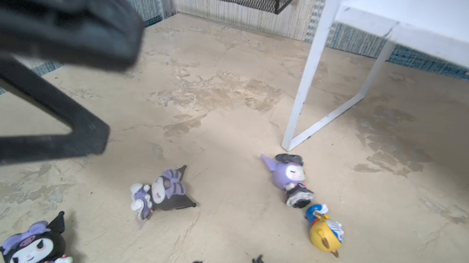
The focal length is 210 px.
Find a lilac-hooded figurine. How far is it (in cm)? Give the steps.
Pixel: (286, 166)
Edge pixels: (279, 154), (305, 206)
Size in the image = sqrt((305 - 279)^2 + (206 - 154)^2) = 58 px
True size: about 6.5 cm
Distance from the camera = focal length * true size / size in the image = 210 * 6.5 / 58 = 23.5 cm
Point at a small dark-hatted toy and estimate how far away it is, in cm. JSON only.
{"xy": [33, 250], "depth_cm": 17.0}
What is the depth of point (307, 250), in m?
0.204
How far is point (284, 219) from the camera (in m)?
0.224
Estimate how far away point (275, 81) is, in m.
0.398
